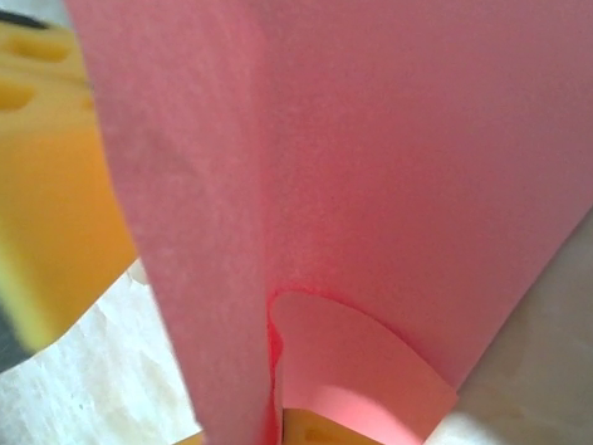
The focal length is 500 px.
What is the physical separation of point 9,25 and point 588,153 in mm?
95

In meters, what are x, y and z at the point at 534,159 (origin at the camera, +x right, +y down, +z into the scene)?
(0.036, -0.009, 0.076)

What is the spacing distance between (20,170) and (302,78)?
5.5 cm

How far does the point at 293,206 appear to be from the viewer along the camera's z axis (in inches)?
4.04

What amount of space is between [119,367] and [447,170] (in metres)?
0.162

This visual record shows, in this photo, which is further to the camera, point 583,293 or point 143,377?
point 143,377

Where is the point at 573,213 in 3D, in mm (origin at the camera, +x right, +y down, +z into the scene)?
(41, -1, 74)

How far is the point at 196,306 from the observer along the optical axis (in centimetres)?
5.7

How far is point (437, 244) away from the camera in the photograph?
89mm

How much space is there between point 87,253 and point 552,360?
0.075 m

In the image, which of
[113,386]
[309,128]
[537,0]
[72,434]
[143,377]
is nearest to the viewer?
[537,0]

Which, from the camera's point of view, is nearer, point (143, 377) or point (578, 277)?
point (578, 277)

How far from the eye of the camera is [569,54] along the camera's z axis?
0.232 feet

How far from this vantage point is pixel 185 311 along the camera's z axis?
0.182 ft

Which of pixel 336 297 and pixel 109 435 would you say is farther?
pixel 109 435

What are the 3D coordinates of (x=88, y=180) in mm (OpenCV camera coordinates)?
(-28, -6, 67)

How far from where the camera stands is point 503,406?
0.288ft

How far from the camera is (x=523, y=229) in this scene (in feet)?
0.261

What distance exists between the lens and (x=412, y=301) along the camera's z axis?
3.72 inches

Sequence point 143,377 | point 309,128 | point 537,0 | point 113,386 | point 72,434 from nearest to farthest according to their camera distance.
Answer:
1. point 537,0
2. point 309,128
3. point 143,377
4. point 113,386
5. point 72,434

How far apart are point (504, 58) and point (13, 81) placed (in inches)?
2.83

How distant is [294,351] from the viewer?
0.107 meters
